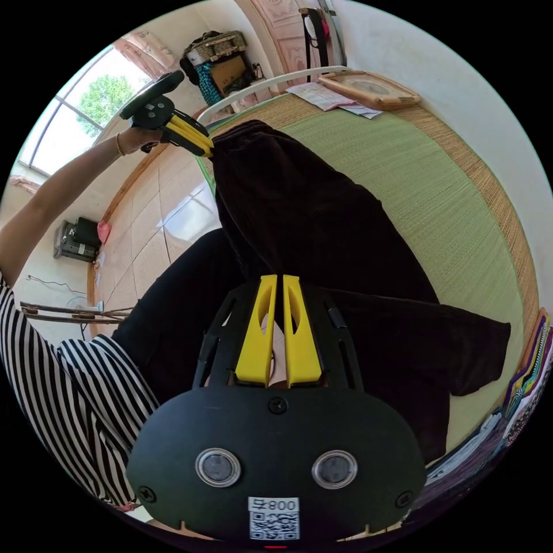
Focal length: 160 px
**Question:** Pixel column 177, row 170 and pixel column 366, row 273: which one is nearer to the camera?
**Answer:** pixel column 366, row 273

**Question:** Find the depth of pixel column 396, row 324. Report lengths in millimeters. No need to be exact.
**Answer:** 198

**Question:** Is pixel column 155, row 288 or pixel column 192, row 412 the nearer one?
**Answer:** pixel column 192, row 412

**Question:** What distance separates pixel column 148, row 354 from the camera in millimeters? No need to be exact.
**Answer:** 224

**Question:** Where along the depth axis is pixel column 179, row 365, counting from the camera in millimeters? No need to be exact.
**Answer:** 252

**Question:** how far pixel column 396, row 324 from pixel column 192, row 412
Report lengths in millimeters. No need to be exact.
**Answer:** 266

